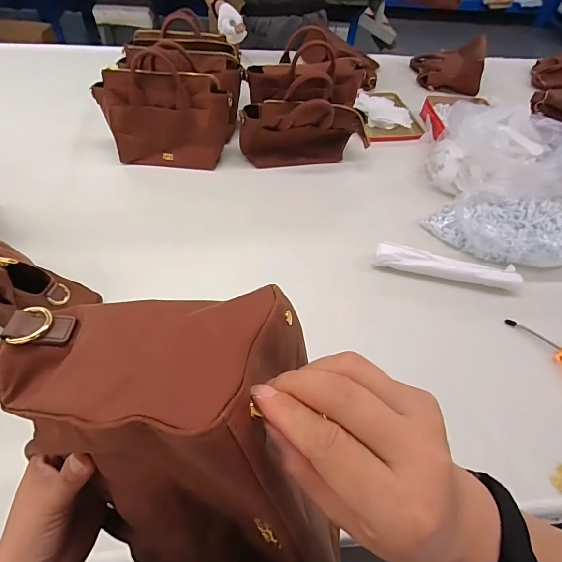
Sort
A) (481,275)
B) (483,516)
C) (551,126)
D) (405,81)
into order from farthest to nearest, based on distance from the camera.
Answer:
(405,81) → (551,126) → (481,275) → (483,516)

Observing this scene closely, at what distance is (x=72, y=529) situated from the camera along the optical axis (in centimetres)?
27.8

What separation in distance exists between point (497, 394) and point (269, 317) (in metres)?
0.67

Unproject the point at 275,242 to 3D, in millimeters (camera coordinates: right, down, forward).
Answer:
(-12, -90, 844)

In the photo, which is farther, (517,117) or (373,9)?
(373,9)

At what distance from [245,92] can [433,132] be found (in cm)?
56.6

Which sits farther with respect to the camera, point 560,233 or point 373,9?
point 373,9

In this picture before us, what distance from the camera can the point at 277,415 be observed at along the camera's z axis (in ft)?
0.55

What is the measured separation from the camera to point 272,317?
212 mm

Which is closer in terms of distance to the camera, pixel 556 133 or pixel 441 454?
pixel 441 454

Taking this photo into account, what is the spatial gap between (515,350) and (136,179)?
0.91 meters

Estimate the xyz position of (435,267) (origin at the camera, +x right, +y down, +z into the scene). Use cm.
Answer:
(31.8, -2.8, 74.8)

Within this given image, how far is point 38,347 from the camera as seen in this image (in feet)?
0.74

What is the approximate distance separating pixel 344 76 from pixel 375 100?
10.29 inches

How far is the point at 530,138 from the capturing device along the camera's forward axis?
0.90m

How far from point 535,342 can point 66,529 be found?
30.57 inches

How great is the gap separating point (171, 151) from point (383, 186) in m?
0.53

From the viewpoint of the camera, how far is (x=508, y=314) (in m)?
0.73

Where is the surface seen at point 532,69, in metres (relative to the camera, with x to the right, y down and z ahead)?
(0.970, -0.815, 1.405)

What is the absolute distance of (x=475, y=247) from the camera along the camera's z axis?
801 millimetres

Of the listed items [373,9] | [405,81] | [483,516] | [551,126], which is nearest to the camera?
[483,516]

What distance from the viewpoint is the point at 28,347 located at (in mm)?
225

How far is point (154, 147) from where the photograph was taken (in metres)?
0.90
